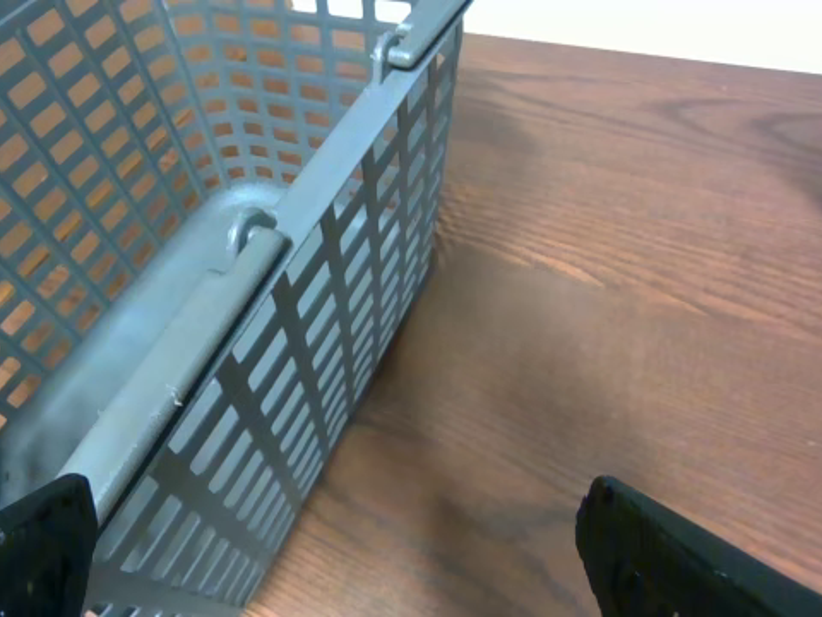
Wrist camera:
Query: What is the lateral distance, with direction, from the gripper tips to the basket at <110, 185>?
Result: 17.3 cm to the left
Query: Checking: how far is the basket at <110, 185> from my camera right now?
Result: About 43.0 cm
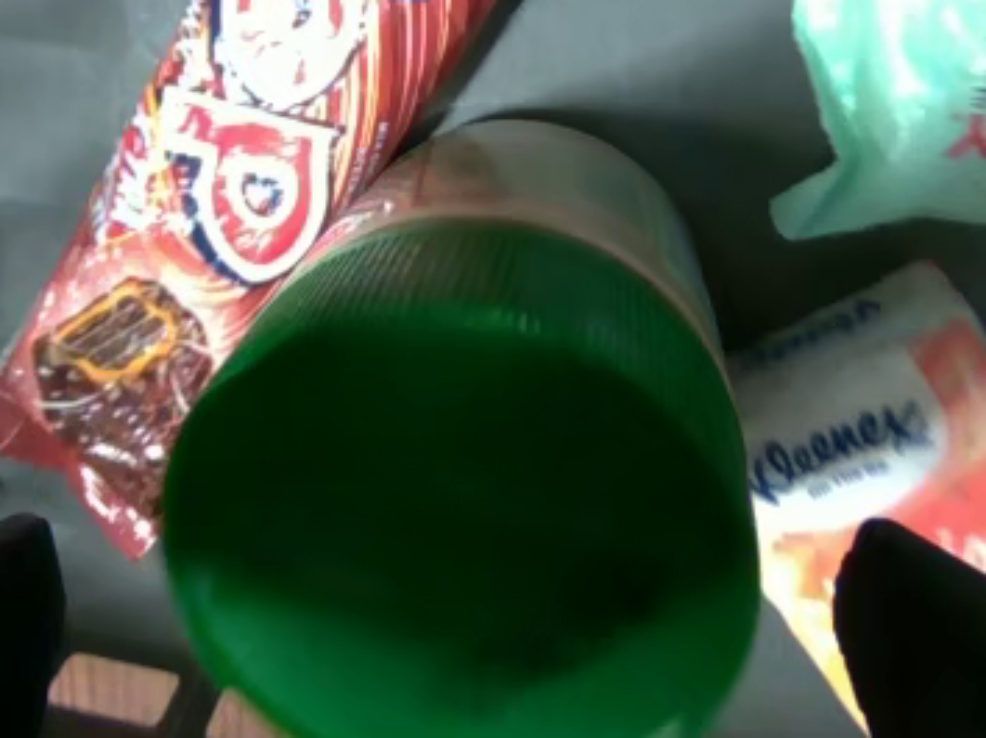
Query: What is the lateral distance, with direction, from the gripper tips to the orange packet at <889, 427>?
Result: 7.2 cm to the right
Query: Checking: how far is the orange packet at <889, 427> from my camera right now?
Result: About 14.4 cm
